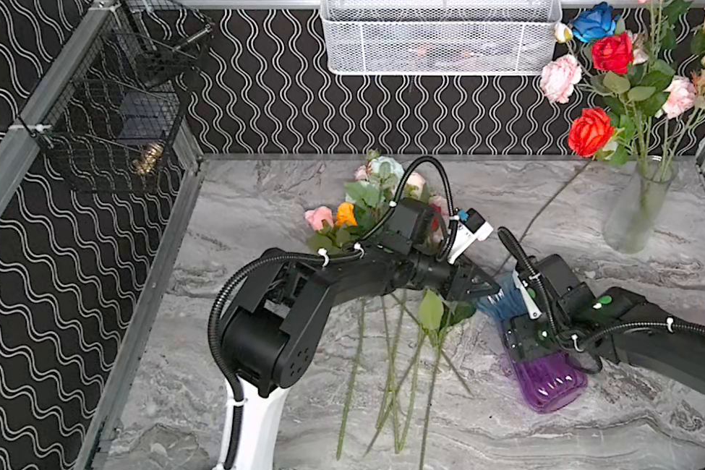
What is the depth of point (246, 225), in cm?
111.5
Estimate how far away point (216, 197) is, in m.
1.15
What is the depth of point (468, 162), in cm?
122.1
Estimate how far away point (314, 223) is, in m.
1.06
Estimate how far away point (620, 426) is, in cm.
85.8
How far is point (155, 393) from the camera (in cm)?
89.2
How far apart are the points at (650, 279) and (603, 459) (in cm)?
35.7
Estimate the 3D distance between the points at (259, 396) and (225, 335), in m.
0.07
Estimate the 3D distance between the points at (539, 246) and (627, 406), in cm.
33.8
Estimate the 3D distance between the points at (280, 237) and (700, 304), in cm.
81.3
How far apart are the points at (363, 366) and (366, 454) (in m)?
0.14
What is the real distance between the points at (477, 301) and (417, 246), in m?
0.17
